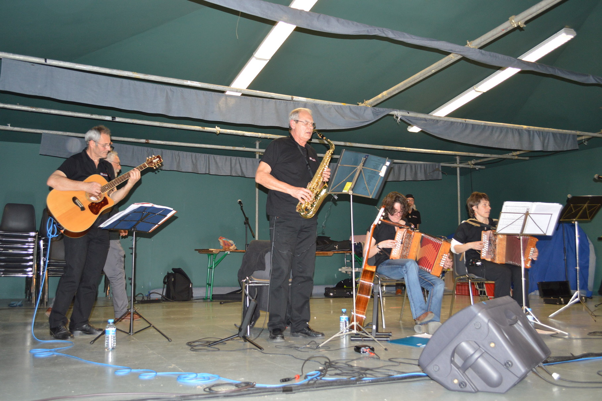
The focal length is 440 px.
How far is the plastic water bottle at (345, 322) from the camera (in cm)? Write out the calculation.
Opposite edges: (344, 308), (344, 332)
Actual size ≈ 21.2 cm
Apparent size = 332 − 308 = 24 px
Distance = focal length × actual size ÷ apparent size = 440 × 21.2 ÷ 24 = 388.7 cm
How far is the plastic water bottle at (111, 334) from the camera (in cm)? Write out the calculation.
Opposite edges: (110, 319), (110, 350)
Actual size ≈ 23.0 cm
Apparent size = 350 − 319 = 31 px
Distance = focal length × actual size ÷ apparent size = 440 × 23.0 ÷ 31 = 326.5 cm
